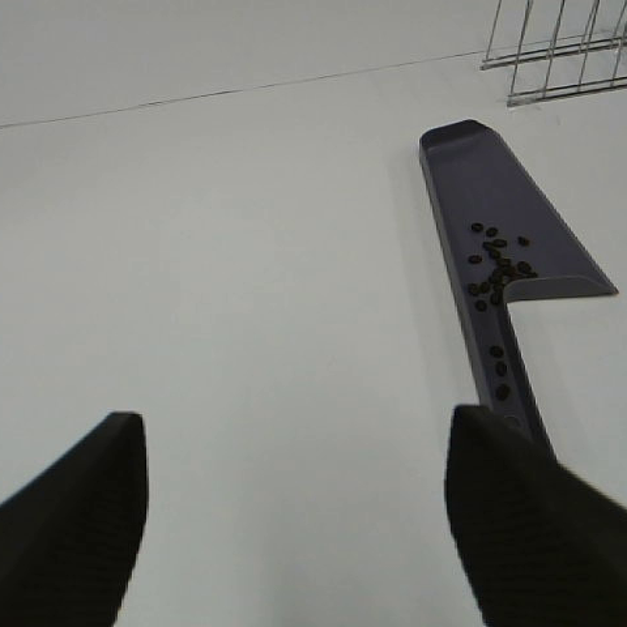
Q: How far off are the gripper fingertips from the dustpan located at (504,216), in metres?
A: 0.448 m
